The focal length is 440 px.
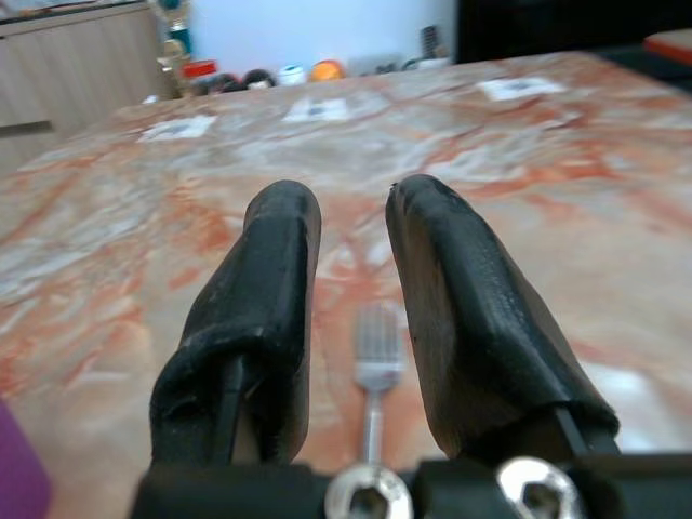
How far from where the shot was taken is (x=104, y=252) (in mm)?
370

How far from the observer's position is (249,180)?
0.46 m

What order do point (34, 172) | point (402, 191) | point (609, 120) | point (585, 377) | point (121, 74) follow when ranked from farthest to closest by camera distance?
point (121, 74), point (34, 172), point (609, 120), point (402, 191), point (585, 377)

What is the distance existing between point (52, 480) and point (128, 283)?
0.507 ft

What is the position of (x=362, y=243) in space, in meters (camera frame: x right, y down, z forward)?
(0.013, -0.009, 0.325)

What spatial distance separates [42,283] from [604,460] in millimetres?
392

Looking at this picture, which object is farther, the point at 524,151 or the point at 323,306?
the point at 524,151

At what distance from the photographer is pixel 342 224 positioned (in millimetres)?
355

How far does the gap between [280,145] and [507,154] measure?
26.8cm

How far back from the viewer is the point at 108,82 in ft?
3.31

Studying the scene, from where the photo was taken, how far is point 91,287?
0.33m

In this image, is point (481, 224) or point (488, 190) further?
point (488, 190)

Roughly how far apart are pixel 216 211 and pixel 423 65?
41.92 inches

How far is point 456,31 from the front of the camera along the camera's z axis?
1113 mm

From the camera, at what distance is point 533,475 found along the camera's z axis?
0.191ft

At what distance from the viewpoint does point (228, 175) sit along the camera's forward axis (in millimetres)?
479

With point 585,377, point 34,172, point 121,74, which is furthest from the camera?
point 121,74

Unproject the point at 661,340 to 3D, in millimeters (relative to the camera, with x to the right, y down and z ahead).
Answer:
(159, 42, 219)

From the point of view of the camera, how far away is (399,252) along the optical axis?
4.14 inches

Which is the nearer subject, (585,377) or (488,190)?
(585,377)

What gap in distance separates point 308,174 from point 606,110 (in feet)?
1.17

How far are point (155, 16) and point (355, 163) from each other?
1.11 m

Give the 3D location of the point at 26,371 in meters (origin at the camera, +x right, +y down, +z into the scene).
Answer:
(-0.189, 0.069, 0.260)
